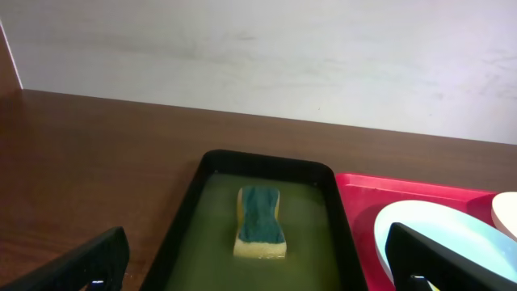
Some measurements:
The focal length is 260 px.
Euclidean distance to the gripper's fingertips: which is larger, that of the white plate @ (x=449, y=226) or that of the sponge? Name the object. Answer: the white plate
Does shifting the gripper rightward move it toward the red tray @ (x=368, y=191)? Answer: yes
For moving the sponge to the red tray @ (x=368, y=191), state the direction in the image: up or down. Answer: up
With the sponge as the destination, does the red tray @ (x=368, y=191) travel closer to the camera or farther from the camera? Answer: closer
